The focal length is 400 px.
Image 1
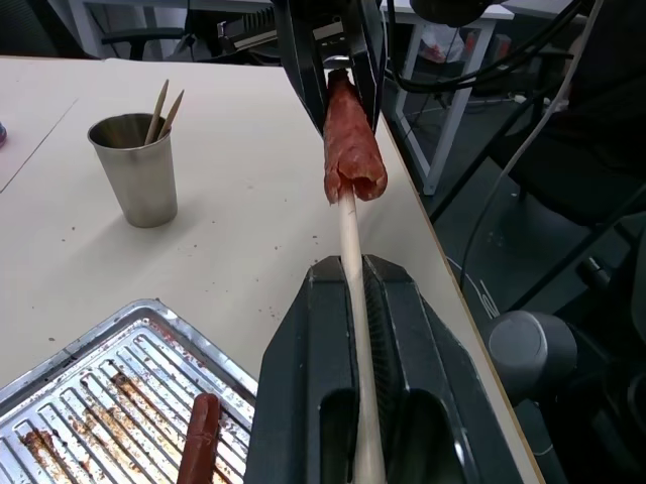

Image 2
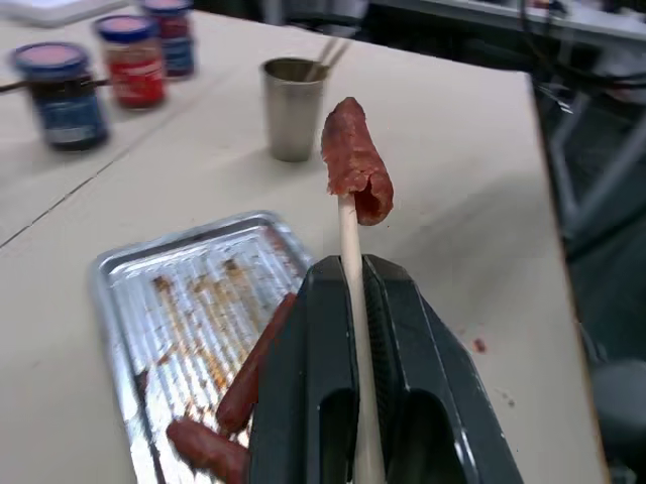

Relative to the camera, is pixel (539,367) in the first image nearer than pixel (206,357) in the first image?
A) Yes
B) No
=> B)
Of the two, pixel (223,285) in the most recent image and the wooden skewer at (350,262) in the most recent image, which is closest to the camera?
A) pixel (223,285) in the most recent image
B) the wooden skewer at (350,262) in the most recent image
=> B)
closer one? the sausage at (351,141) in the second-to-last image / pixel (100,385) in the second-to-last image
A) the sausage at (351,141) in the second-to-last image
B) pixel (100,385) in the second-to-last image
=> A)
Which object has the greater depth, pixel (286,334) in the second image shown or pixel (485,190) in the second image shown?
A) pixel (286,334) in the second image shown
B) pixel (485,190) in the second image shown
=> B)
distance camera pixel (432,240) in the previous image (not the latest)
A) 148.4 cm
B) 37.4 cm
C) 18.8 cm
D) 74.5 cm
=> B)
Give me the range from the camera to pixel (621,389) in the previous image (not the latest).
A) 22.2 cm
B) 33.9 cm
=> B)
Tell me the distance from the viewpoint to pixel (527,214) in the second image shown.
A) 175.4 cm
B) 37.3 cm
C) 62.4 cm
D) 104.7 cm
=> B)
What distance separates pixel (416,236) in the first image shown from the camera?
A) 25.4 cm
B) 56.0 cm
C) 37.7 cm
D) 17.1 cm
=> C)
